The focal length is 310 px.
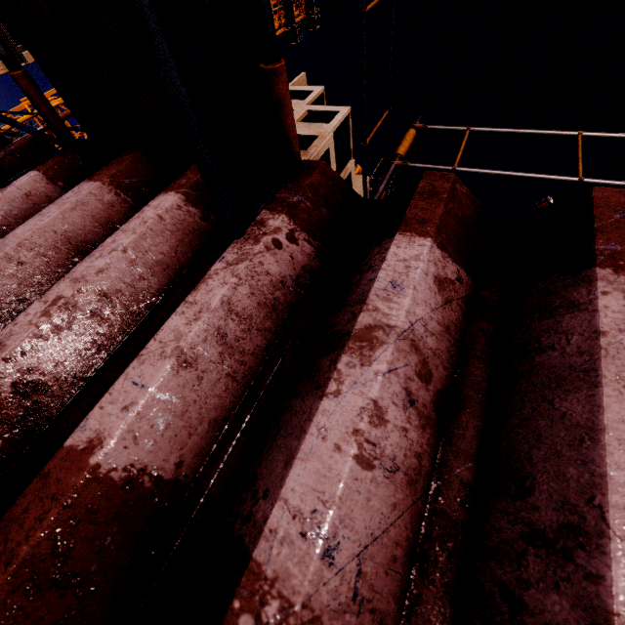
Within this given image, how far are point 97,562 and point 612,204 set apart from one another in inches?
61.1

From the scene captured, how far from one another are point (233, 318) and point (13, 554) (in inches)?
24.9

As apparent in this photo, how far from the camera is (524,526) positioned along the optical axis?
1.84 feet

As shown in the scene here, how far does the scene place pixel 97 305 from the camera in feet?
3.39

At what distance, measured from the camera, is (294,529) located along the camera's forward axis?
54cm

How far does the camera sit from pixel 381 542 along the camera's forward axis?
580 millimetres

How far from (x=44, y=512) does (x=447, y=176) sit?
55.6 inches

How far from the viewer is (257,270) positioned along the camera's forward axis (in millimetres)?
987

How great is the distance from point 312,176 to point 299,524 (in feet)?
3.71

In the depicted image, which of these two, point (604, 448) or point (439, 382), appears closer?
point (604, 448)

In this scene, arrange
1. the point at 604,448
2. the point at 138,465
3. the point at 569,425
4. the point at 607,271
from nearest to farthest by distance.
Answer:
the point at 604,448 → the point at 569,425 → the point at 138,465 → the point at 607,271

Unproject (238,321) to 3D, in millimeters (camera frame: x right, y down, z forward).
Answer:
(-215, 27, 911)

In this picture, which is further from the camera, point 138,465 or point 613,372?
point 138,465

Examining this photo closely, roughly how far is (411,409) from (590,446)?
31 cm

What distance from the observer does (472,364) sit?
2.70ft

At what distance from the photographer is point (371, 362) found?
71 centimetres

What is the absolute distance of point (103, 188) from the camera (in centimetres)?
146

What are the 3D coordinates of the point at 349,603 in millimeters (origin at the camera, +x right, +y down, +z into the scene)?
(61, 484, 521)

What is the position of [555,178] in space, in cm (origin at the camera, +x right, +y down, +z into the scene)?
(128, -71, 165)

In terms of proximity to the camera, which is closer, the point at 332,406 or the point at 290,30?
the point at 332,406

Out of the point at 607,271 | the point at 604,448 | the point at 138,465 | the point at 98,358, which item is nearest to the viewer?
the point at 604,448

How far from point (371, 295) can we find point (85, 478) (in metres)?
0.76

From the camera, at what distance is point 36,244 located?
1.28 m
